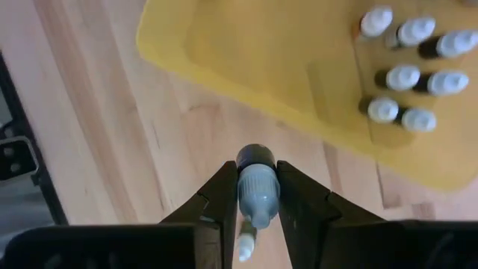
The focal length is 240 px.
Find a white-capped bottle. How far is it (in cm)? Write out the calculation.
Location: (412, 33)
Edge pixels: (386, 37), (434, 28)
Size in pixels = √((434 - 386)² + (37 - 28)²) = 49 px
Real size ≈ 3.8 cm
Depth = focal length × real size / size in pixels = 240 × 3.8 / 49 = 18.6 cm
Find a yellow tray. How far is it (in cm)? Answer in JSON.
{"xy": [271, 51], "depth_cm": 22.6}
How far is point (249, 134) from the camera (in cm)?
24.5
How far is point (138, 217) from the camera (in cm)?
28.5
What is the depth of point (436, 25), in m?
0.201
